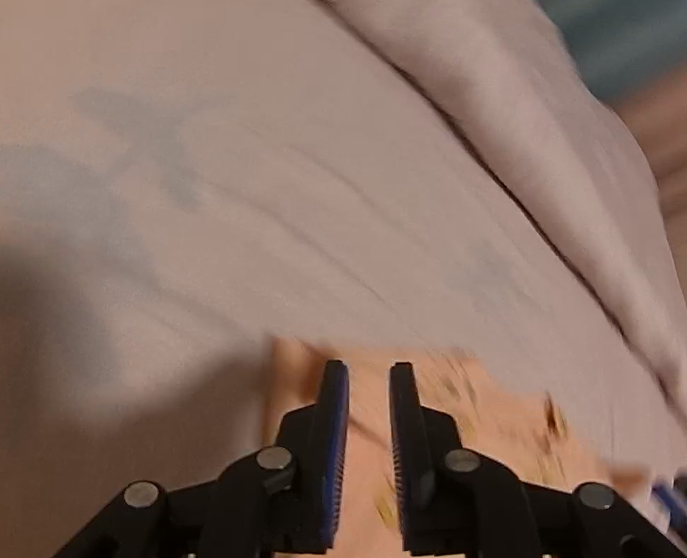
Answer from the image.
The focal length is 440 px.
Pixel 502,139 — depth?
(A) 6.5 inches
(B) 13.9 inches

B

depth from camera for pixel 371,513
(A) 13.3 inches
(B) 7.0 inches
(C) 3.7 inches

B

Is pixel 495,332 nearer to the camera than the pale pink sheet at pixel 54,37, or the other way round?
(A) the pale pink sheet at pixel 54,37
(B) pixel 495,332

A

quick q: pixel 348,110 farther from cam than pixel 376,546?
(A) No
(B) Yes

B

